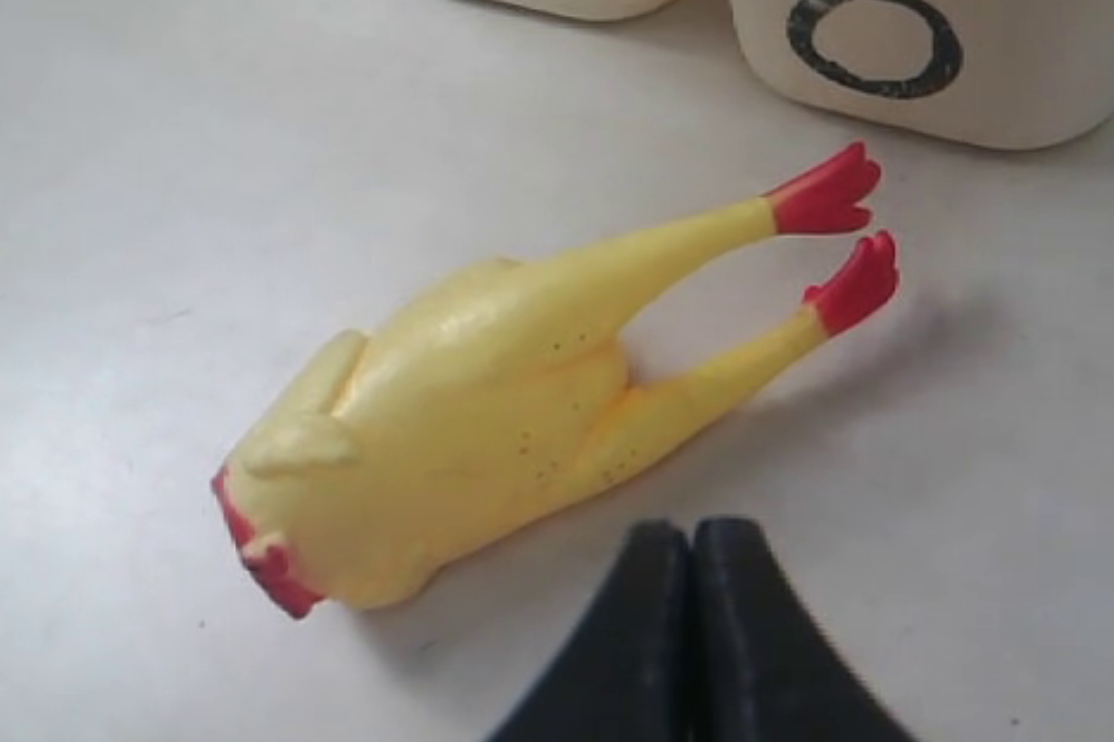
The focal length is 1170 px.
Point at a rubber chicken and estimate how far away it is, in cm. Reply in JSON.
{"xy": [434, 431], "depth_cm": 34.8}
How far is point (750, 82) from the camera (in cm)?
48.1
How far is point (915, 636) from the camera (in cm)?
35.0
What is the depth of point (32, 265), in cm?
48.9
